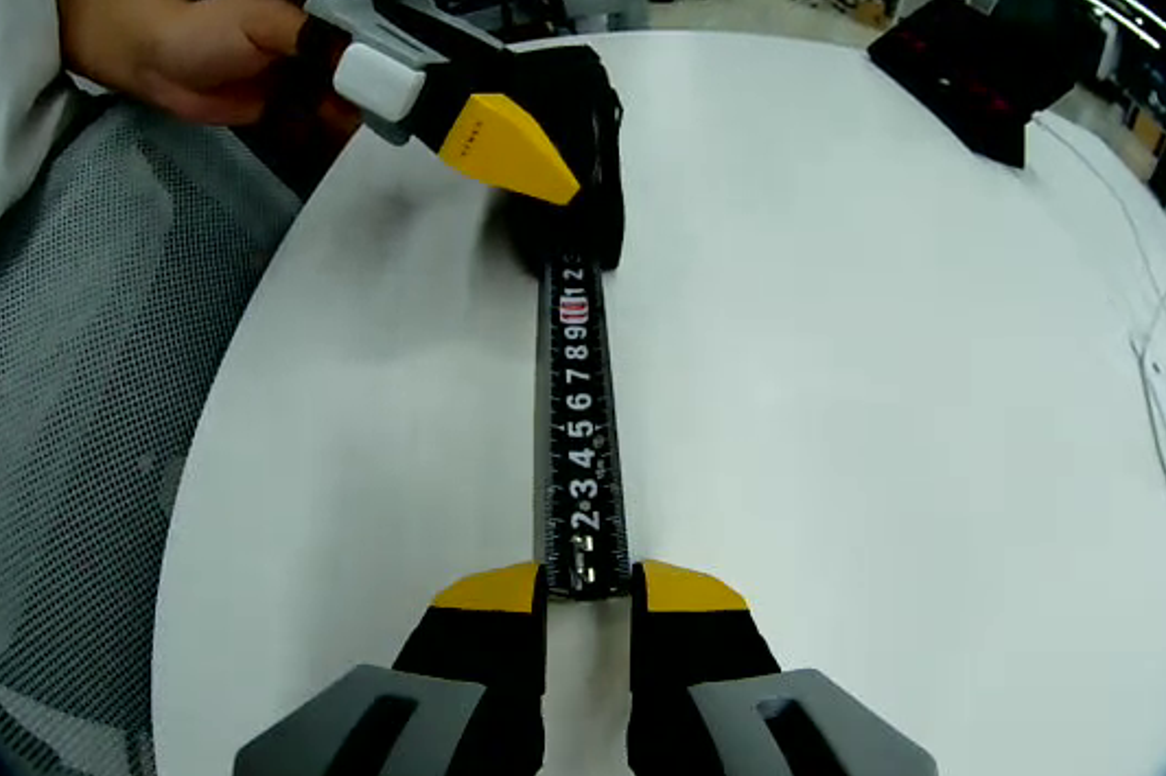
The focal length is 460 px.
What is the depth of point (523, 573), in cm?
9.5
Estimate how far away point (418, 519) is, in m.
0.142
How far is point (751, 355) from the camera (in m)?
0.173
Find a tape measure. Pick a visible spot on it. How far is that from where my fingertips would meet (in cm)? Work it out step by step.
Where the fingertips would meet: pixel (603, 545), depth ≈ 12.5 cm
Tape measure: pixel (580, 477), depth ≈ 12.3 cm
Forward = object depth - fingertip depth = 12.3 - 12.5 = -0.2 cm
Right of the fingertips ≈ -0.7 cm
Down from the fingertips ≈ -2.2 cm
Straight-line distance = √(forward² + right² + down²) = √((-0.2)² + (-0.7)² + (-2.2)²) = 2.3 cm
